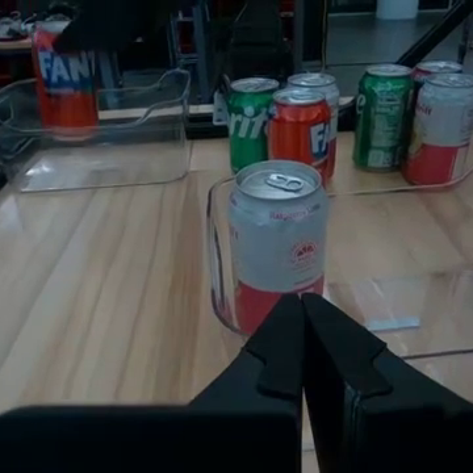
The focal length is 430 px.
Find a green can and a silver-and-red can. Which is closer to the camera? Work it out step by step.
Green can: at (385, 90), depth ~ 49.8 cm
Silver-and-red can: at (280, 199), depth ~ 25.2 cm
Comparison: 25.2 < 49.8
Answer: silver-and-red can
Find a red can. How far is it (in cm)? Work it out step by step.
Position in the image: (66, 97)
Edge pixels: (37, 81), (93, 78)
Size in pixels = sqrt((93 - 37)**2 + (81 - 78)**2) = 56 px
True size ~ 6.2 cm
Depth = focal length * true size / size in pixels = 430 * 6.2 / 56 = 47.6 cm
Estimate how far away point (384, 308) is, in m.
0.35
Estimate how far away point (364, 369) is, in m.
0.07
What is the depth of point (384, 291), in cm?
36.8
